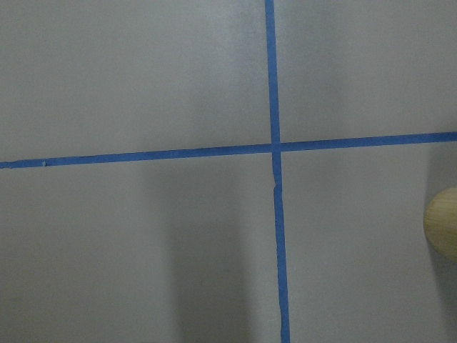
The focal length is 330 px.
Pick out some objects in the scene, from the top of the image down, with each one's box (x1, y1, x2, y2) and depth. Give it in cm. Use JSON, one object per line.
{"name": "blue tape", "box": [265, 0, 290, 343], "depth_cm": 37.3}
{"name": "blue tape", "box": [281, 131, 457, 151], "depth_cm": 35.5}
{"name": "blue tape", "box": [0, 144, 271, 169], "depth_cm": 38.1}
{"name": "yellow round object", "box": [424, 187, 457, 262], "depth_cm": 32.2}

